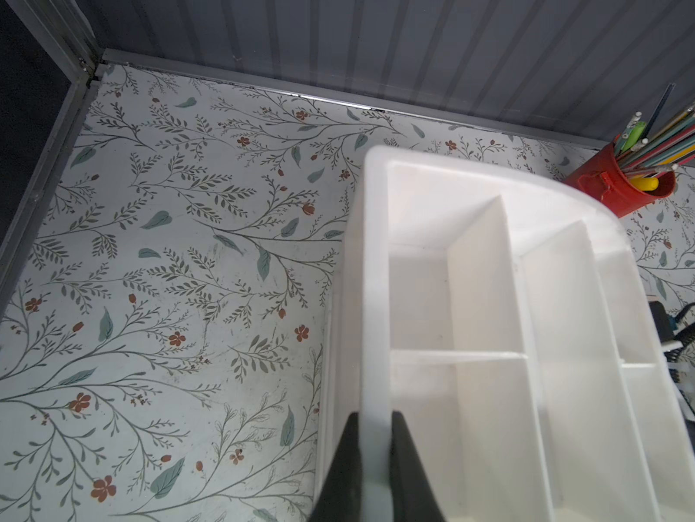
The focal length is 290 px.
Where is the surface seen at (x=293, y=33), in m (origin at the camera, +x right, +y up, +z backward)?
(-0.074, 0.298, -0.417)

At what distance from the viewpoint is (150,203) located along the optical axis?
36.8cm

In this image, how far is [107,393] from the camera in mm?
303

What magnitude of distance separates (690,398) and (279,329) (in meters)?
0.57

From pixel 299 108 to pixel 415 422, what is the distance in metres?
0.42

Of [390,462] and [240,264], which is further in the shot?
[240,264]

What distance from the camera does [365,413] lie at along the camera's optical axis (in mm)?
83

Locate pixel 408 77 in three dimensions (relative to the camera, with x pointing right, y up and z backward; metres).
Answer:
(0.098, 0.276, -0.460)

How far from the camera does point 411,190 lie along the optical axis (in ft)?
0.47

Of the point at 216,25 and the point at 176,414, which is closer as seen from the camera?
the point at 176,414

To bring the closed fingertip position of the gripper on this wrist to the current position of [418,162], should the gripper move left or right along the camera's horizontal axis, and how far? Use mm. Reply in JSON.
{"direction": "right", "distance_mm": 23}

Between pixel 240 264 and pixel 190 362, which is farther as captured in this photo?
pixel 240 264

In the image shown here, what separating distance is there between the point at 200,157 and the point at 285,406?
1.010 ft

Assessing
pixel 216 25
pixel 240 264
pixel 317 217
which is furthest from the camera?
pixel 216 25

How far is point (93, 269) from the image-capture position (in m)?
0.34

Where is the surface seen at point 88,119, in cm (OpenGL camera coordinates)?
(-32.0, 16.5, -39.3)

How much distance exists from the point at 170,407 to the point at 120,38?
474mm

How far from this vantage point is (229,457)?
29.7cm

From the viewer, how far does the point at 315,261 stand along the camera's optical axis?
371mm

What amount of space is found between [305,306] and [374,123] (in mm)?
285

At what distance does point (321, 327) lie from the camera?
1.137 ft

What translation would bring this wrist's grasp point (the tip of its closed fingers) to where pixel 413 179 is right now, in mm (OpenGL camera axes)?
(23, 86, -41)

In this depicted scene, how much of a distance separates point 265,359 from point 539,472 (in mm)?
272

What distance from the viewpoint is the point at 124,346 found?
0.32 meters

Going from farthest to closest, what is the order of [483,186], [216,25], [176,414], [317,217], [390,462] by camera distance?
[216,25] → [317,217] → [176,414] → [483,186] → [390,462]

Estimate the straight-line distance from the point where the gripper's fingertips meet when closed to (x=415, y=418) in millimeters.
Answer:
80

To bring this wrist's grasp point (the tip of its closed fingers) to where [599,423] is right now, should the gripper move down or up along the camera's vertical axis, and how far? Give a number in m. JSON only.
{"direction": "down", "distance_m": 0.029}
